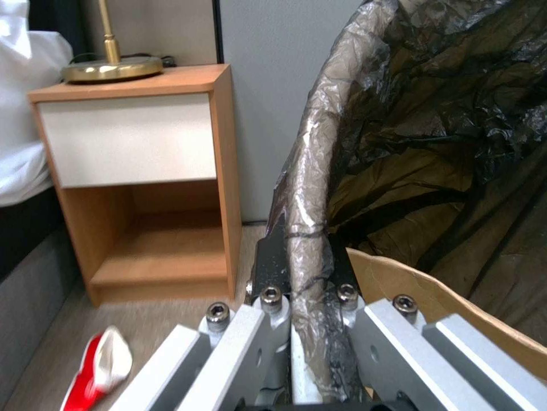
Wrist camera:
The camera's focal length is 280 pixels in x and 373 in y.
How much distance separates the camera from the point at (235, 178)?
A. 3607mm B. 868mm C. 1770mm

B. 868mm

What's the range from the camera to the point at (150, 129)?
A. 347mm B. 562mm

B. 562mm

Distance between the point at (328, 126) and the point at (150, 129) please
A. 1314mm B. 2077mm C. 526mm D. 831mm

C. 526mm

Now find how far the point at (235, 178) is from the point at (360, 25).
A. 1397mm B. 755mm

B. 755mm

